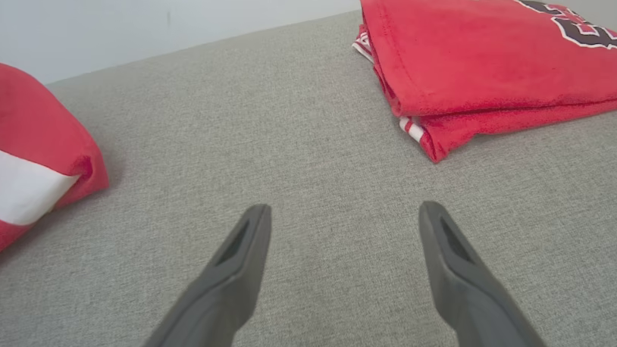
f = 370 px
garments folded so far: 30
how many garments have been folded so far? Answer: 30 garments
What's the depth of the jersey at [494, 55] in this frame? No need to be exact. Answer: 253 millimeters
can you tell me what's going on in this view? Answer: two red pieces of fabric with white details are lying on a grey surface, one at the left edge and one folded at the upper right. two dark gripper fingers reach in from the bottom, and nothing is held between them.
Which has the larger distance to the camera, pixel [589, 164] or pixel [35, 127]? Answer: pixel [35, 127]
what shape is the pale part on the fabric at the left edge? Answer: it's a wide band running across the fabric.
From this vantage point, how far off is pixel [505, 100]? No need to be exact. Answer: 225 millimeters
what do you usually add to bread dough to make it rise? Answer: yeast
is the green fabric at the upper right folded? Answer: it's folded, but it's red rather than green.
